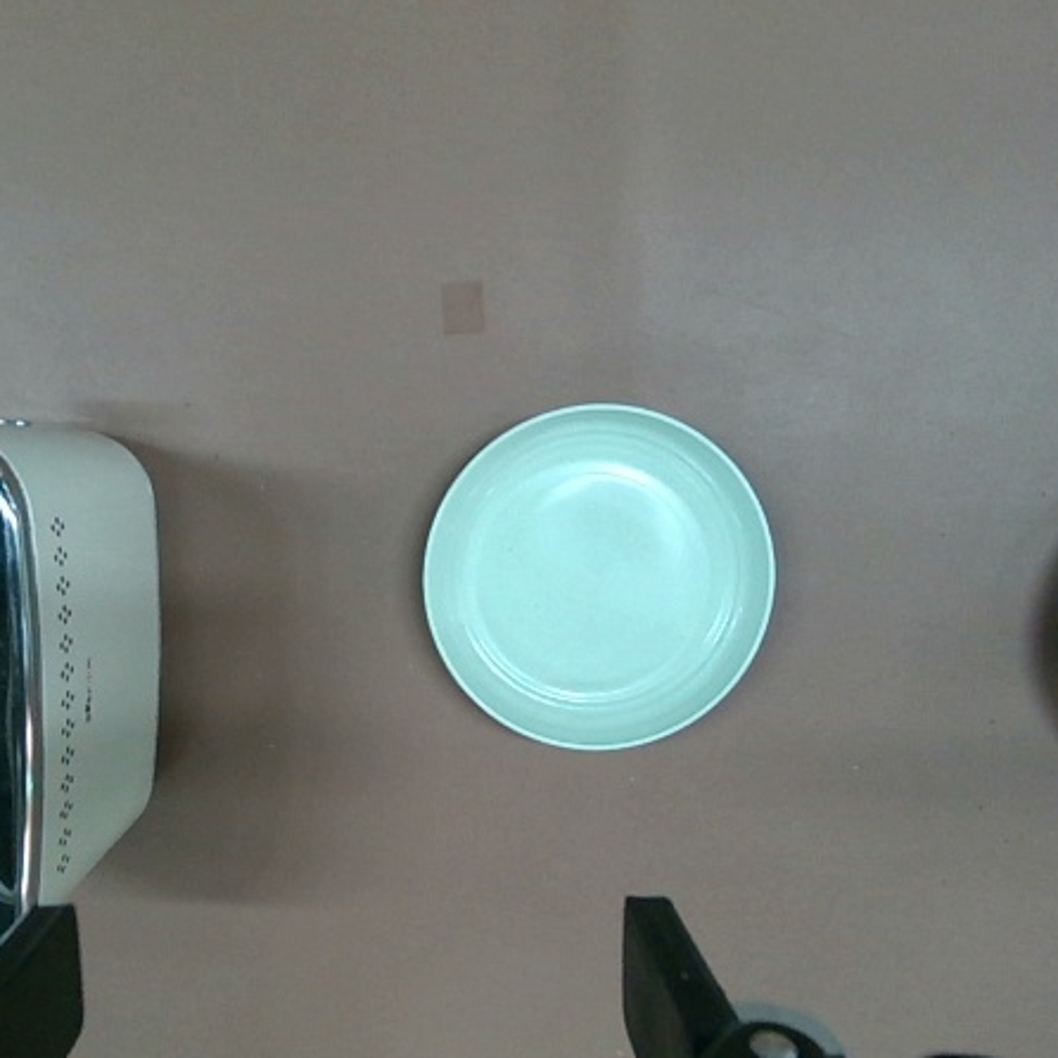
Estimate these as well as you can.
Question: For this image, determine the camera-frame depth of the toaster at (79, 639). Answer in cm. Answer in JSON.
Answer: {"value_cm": 42.8}

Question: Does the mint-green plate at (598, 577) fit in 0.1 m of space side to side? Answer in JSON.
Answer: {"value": false}

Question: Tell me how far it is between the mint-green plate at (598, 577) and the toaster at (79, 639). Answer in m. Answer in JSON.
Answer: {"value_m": 0.290}

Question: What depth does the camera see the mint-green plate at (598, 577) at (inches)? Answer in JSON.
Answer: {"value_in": 21.4}

